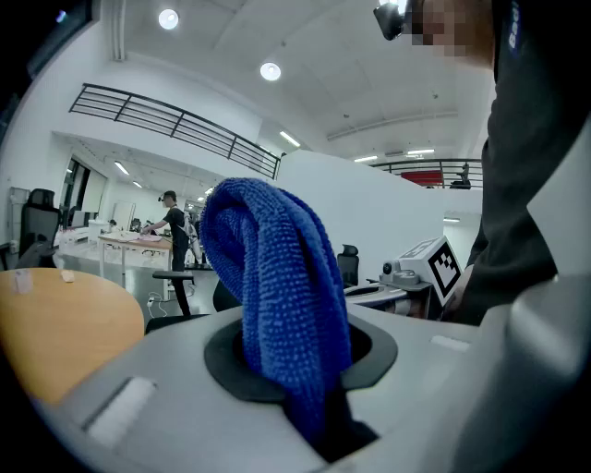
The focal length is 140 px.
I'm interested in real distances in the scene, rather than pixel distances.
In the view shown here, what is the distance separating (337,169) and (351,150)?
4.89 m

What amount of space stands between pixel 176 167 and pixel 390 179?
181.81 inches

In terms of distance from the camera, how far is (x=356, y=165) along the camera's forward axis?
2.42m

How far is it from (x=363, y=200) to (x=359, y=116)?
441.1 cm

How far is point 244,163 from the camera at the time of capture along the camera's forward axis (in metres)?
3.52

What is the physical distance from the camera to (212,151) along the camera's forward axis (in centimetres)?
279.0

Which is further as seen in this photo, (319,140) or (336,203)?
(319,140)

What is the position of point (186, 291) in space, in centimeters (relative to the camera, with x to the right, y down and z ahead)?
(-179.2, 94.7, 181.3)

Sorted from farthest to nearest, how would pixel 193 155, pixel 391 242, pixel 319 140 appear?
pixel 319 140 → pixel 193 155 → pixel 391 242

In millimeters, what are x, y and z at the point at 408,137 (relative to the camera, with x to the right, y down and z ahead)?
(4490, -3895, 4078)

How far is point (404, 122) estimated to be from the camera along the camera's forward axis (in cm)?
349.1

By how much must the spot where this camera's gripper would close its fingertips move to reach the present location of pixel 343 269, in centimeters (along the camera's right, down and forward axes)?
(66.3, 47.3, 182.5)

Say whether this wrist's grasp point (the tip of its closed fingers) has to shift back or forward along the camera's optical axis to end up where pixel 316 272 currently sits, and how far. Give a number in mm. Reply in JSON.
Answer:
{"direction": "back", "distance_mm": 42}

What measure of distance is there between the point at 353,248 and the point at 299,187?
6.965ft

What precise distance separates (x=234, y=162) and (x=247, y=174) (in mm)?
488

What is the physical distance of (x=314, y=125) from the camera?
510.4cm

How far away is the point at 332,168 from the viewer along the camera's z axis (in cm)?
280.1

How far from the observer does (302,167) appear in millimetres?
3472

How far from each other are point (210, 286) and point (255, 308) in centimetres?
282.3

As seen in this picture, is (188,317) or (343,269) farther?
(343,269)

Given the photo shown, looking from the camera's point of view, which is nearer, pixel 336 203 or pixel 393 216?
pixel 393 216

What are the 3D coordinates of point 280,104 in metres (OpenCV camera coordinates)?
(-0.598, -4.393, 3.750)

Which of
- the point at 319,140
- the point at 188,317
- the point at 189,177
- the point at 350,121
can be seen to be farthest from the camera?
the point at 319,140

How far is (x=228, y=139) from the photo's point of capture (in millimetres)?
3002

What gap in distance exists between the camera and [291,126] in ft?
14.26

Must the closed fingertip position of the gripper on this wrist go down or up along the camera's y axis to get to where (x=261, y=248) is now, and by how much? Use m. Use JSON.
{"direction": "up", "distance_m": 0.046}

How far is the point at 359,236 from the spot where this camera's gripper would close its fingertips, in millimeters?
2374
